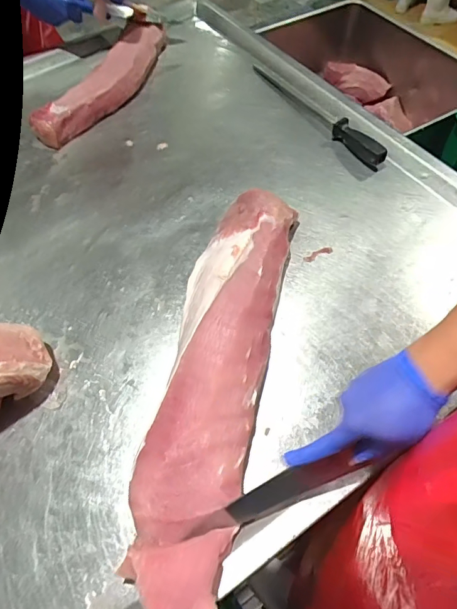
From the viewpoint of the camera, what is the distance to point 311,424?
0.539m

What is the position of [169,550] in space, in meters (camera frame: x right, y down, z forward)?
(-0.061, 0.257, 0.434)

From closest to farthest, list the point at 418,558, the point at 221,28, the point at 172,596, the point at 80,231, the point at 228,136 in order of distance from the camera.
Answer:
the point at 418,558 < the point at 172,596 < the point at 80,231 < the point at 228,136 < the point at 221,28

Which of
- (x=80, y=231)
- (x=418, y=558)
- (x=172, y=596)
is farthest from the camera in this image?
(x=80, y=231)

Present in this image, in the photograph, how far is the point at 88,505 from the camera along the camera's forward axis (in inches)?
19.96

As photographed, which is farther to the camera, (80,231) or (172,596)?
(80,231)

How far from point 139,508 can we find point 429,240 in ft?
1.947

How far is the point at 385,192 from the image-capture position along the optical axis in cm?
74.9

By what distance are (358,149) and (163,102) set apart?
1.461 ft

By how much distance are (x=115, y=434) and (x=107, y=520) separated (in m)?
0.103

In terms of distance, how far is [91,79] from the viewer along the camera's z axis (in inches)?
34.38

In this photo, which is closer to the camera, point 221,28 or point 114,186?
point 114,186

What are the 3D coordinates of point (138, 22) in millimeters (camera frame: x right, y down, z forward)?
(-218, -684, 1007)

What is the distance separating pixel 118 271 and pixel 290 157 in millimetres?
398

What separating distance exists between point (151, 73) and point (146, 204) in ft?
1.409

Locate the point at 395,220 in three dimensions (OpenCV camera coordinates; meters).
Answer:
(0.290, -0.145, 0.721)

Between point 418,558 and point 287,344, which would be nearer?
point 418,558

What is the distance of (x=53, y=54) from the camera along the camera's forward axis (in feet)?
3.301

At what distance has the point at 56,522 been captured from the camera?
499mm

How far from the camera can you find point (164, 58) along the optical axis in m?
1.015

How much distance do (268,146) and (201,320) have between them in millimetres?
435

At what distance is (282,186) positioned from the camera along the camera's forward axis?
2.563 ft

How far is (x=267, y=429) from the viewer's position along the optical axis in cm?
54.0
